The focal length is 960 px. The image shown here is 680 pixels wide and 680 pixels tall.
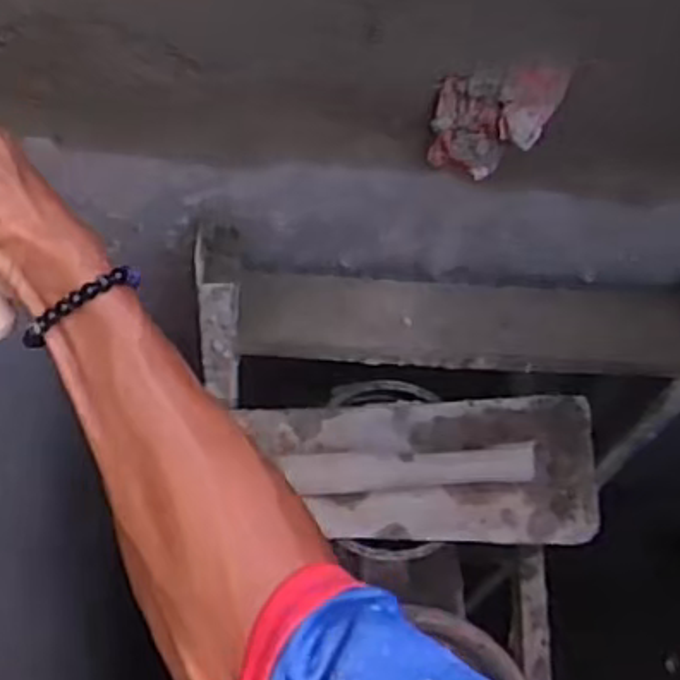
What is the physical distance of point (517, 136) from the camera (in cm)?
65.7

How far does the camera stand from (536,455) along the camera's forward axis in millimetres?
1071

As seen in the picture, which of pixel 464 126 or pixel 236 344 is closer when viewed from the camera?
pixel 464 126

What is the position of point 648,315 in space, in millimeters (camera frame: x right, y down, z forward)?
(304, -30, 1008)

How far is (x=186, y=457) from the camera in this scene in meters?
0.42

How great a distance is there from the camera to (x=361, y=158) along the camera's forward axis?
0.78 meters

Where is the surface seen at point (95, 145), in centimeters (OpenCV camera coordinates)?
(-19.6, -15.6, 74.4)

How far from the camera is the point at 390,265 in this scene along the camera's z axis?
3.344ft

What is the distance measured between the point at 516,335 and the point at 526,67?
41.2cm

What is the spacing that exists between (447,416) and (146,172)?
1.468ft

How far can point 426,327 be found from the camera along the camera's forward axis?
98.0cm

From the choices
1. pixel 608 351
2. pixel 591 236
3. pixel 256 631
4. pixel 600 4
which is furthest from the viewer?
pixel 608 351

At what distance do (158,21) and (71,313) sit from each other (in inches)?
9.60

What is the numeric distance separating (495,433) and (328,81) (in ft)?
1.70

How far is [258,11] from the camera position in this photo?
1.873ft

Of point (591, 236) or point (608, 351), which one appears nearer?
point (591, 236)

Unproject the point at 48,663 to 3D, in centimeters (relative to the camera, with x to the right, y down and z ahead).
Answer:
(-49.4, 53.9, 167.8)

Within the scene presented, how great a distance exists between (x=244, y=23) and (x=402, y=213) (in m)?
0.33

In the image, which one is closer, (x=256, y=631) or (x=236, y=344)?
(x=256, y=631)

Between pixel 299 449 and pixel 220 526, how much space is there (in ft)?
2.13

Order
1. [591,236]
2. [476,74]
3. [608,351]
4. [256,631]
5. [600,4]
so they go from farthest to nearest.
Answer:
[608,351], [591,236], [476,74], [600,4], [256,631]

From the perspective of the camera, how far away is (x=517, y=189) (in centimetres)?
84.8

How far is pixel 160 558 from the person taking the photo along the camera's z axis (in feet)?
1.39
